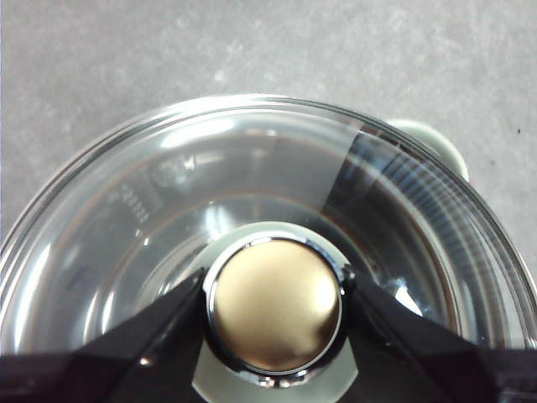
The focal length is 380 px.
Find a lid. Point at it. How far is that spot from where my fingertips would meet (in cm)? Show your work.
Where the fingertips would meet: pixel (274, 278), depth: about 13.3 cm
Lid: pixel (112, 234), depth: about 17.4 cm
Ahead = object depth - fingertip depth = 17.4 - 13.3 = 4.1 cm
Right of the fingertips: about -7.3 cm
Down from the fingertips: about -1.2 cm
Distance = sqrt(ahead^2 + right^2 + down^2) = sqrt(4.1^2 + (-7.3)^2 + (-1.2)^2) = 8.5 cm
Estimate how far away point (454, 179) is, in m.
0.176
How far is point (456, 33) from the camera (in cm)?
44.1
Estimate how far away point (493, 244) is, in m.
0.168
